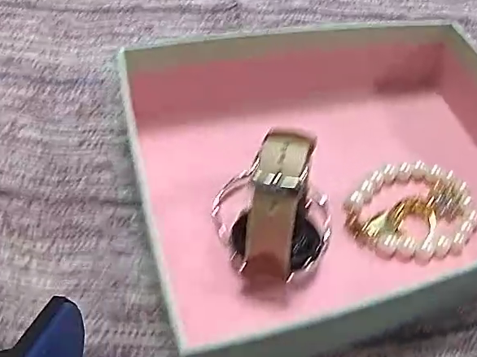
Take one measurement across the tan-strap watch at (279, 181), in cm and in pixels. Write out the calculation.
Real size ~ 5.9 cm
Opposite edges: (263, 277), (288, 129)
Size in the image = sqrt((288 - 263)**2 + (277 - 129)**2) = 150 px
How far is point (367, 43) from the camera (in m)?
0.276
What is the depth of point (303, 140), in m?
0.186
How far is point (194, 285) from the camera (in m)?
0.203
